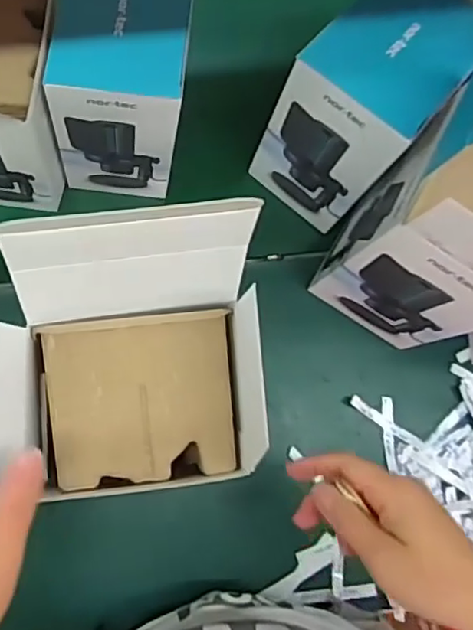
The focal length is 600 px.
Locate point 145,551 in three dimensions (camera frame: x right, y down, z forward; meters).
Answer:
(-0.092, 0.219, 0.604)

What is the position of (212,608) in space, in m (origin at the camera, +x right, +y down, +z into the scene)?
(-0.025, 0.230, 0.529)

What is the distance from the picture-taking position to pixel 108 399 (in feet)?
1.364

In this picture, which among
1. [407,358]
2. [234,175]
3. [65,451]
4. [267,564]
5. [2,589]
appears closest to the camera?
[2,589]

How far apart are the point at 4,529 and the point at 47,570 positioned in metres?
0.282

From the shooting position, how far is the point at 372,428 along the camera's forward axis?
2.211ft

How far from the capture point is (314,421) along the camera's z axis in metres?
0.666

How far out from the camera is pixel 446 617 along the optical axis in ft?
1.359

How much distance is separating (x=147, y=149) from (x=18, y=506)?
0.353 meters

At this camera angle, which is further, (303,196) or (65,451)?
(303,196)

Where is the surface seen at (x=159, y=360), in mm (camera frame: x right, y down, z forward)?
(-55, 29, 423)

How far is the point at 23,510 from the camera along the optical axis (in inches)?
12.88

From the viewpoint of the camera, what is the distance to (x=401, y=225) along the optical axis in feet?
1.509

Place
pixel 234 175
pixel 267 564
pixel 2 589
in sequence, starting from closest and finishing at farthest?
pixel 2 589 → pixel 267 564 → pixel 234 175

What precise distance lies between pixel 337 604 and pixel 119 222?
0.448 m

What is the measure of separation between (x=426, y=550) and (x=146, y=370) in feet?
0.663

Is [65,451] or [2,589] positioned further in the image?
[65,451]

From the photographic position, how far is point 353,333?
2.277ft

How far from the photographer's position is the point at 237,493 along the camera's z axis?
63.3 centimetres

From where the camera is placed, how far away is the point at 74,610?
0.573 m

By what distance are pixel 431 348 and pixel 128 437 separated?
407 mm

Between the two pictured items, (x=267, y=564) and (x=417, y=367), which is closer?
(x=267, y=564)

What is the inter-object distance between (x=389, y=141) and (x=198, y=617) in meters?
0.411
